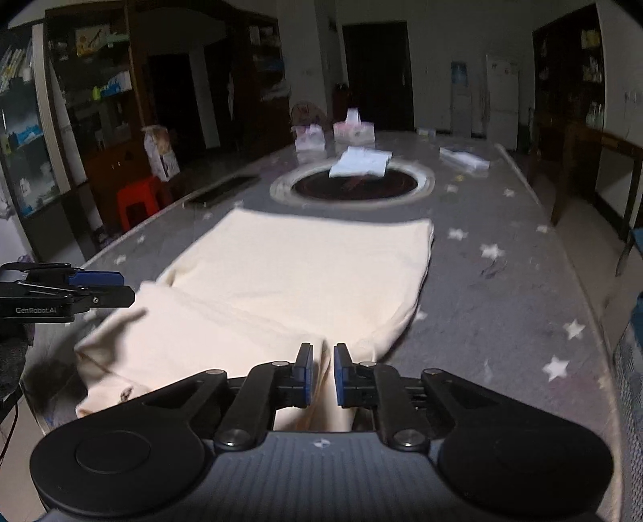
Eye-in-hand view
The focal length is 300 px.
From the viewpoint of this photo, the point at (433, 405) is 7.5 cm away.
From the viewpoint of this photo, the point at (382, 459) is 5.0 cm away.
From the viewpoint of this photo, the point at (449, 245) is 31.4 cm away.
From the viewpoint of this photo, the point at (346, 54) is 375.8 cm away.
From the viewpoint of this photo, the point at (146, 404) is 6.4 cm away.
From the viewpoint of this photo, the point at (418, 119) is 405.3 cm away.
